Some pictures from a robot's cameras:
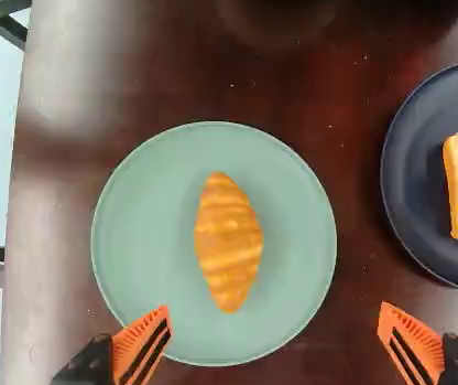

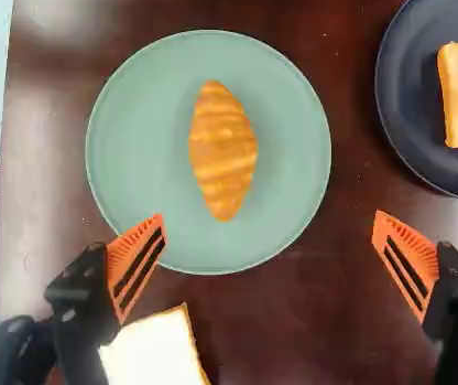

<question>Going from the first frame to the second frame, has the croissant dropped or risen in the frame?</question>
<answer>Risen.</answer>
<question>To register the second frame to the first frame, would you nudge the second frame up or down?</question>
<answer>Down.</answer>
